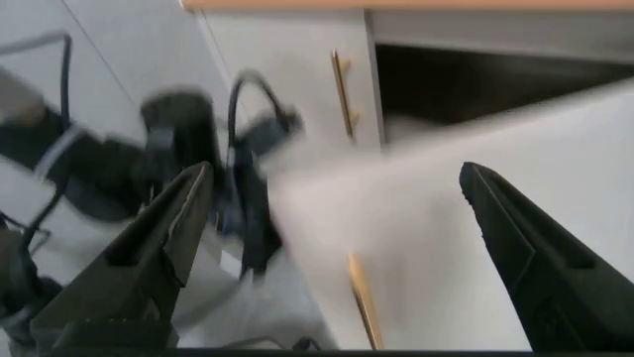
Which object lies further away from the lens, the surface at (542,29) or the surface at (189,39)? the surface at (189,39)
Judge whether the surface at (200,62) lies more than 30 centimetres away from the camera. yes
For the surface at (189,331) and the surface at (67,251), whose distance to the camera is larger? the surface at (189,331)
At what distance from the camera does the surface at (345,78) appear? approx. 49.7 centimetres
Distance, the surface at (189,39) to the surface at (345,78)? approx. 38.8 centimetres
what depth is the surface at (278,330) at approx. 93.4 centimetres
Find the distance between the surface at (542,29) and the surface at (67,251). approx. 88.5 centimetres
